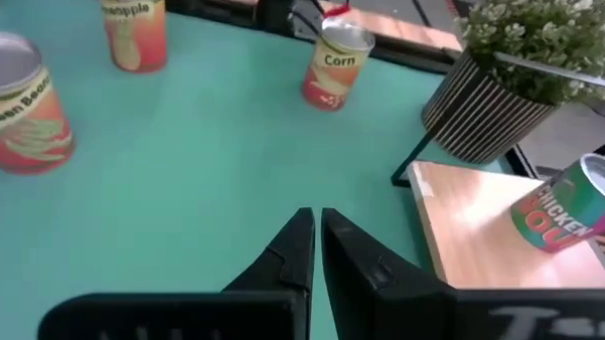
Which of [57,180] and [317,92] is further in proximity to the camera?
[317,92]

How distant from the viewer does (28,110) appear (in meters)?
0.24

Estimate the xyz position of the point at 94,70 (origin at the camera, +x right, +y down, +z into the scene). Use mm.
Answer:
(-241, -115, 369)

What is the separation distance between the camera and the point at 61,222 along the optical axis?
0.26 metres

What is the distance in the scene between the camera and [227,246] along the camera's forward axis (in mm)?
289

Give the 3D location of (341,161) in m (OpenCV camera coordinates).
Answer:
(0.046, -0.010, 0.391)

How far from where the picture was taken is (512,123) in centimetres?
39.4

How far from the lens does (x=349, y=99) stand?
1.535 feet

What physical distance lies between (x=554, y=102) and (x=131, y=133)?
455mm

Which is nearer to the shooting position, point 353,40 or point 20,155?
point 20,155

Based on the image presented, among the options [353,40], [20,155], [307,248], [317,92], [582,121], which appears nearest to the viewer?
[307,248]

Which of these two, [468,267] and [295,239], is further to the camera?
[468,267]

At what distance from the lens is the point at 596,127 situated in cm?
221.5

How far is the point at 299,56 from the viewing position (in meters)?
0.49

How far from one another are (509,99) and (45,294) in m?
0.47

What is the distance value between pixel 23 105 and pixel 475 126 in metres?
0.46

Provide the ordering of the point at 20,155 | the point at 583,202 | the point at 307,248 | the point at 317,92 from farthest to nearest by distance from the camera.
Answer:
the point at 317,92
the point at 583,202
the point at 20,155
the point at 307,248

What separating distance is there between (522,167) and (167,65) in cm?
49.7

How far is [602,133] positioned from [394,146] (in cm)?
254.2

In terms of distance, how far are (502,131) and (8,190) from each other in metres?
0.52

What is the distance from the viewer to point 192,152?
0.34 meters

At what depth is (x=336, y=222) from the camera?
3.65 inches

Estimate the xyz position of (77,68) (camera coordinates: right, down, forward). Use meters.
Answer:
(-0.258, -0.116, 0.363)
